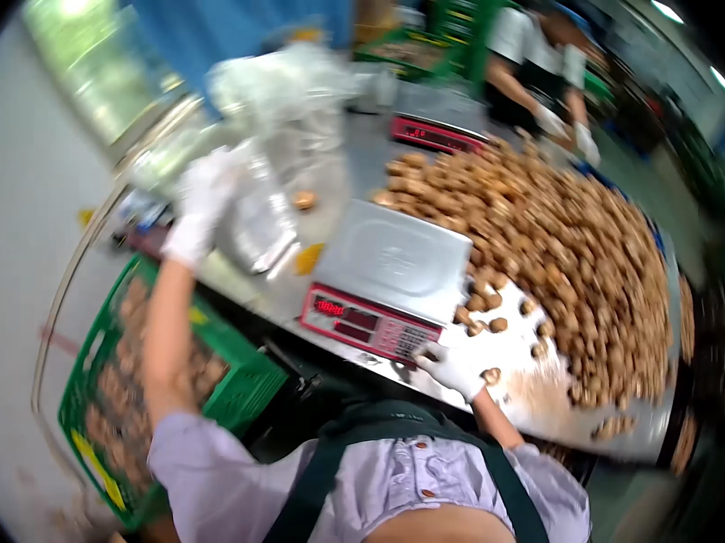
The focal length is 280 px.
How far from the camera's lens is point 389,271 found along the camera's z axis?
1.861 feet

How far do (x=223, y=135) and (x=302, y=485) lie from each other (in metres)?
0.611

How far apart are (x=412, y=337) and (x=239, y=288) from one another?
0.443 metres

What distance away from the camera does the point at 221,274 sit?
27.08 inches

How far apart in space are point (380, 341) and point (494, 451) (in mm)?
346

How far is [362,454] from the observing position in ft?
0.838

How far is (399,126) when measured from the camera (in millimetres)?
826

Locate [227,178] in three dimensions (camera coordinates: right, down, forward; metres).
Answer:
(-0.198, -0.140, 0.362)

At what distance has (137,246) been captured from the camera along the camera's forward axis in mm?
740

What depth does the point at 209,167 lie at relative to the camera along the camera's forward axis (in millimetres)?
343

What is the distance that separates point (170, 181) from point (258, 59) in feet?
1.045

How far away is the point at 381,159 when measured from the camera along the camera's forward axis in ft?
2.908

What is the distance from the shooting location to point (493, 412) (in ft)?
1.245

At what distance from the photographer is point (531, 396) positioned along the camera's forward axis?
55.7 cm

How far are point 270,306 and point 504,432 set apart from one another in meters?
0.571

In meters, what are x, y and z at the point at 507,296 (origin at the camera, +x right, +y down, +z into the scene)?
(0.369, 0.061, 0.639)

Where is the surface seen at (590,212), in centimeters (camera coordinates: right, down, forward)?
(59.4, -15.8, 53.0)

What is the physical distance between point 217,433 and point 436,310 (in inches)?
17.89
